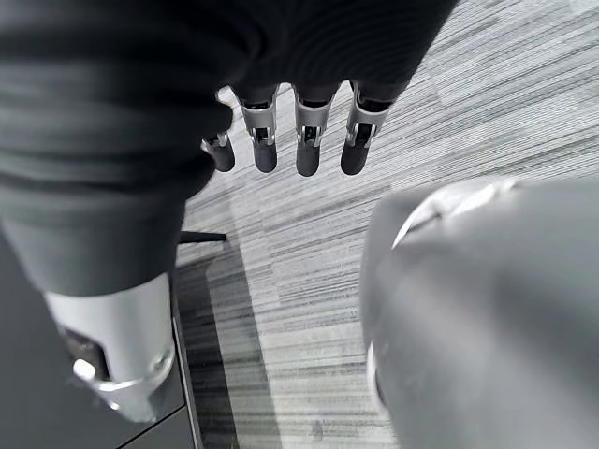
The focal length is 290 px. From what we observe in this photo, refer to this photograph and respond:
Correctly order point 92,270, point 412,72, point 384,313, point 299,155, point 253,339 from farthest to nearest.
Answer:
point 253,339 > point 299,155 > point 384,313 > point 412,72 > point 92,270

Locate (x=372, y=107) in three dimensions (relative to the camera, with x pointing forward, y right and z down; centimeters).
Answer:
(11.9, 3.5, -5.3)

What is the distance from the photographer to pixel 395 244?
6.67 inches

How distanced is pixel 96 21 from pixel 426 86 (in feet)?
2.159

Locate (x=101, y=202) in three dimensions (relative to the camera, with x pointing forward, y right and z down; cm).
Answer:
(5.7, -3.5, -0.7)

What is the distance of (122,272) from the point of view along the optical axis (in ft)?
0.218

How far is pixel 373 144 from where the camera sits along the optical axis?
2.017 ft

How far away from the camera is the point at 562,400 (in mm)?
86

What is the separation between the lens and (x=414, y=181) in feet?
1.893

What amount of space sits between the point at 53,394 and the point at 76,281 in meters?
0.436

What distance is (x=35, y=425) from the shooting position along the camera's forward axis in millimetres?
346

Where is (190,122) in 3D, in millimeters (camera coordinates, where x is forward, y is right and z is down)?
(63, -20, -25)

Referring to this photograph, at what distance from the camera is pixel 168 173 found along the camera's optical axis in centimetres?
6.4

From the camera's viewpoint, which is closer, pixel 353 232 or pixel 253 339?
pixel 353 232

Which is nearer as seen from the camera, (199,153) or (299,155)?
(199,153)

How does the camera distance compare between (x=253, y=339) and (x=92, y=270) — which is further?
(x=253, y=339)

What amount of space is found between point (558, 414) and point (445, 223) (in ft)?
0.315

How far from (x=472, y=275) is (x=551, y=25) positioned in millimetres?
630

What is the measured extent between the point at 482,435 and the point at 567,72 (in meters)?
0.636

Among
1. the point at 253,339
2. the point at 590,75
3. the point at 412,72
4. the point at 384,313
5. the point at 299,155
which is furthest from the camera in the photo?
the point at 253,339

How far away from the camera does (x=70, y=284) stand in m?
0.063

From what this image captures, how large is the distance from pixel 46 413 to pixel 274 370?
1.505 feet

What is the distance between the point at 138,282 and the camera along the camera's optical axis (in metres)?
0.070
